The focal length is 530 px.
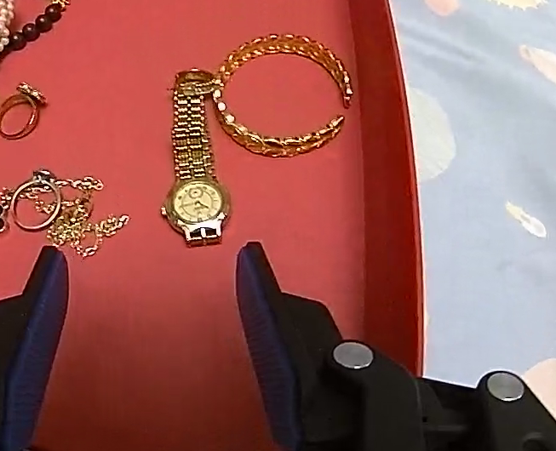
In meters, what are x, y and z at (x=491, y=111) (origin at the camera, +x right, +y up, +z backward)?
(0.097, 0.045, -0.217)

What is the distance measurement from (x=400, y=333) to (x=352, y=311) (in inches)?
1.65

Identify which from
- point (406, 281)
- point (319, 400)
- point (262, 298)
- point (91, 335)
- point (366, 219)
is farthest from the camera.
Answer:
point (366, 219)

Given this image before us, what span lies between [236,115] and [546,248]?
13.6 centimetres

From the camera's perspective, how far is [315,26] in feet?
0.754

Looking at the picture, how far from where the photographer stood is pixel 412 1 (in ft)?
0.814

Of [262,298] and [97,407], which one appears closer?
[262,298]

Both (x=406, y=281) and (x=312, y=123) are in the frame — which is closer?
(x=406, y=281)

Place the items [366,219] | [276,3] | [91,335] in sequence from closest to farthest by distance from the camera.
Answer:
[91,335]
[366,219]
[276,3]

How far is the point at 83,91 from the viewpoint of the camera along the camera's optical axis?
0.666 ft

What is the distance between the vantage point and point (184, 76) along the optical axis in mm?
208

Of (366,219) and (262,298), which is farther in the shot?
(366,219)

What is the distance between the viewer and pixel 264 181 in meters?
0.192

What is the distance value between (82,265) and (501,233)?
15.4cm

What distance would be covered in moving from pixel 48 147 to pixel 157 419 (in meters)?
0.113

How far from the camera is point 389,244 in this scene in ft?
0.497

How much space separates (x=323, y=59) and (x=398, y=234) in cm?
10.5

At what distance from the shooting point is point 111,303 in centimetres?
16.5

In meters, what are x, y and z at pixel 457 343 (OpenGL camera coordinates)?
(0.062, -0.042, -0.170)

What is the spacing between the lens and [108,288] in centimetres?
16.7

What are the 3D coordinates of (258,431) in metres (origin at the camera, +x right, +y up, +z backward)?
(-0.003, -0.063, -0.151)

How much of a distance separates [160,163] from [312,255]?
0.066 metres

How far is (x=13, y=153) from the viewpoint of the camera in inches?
7.34
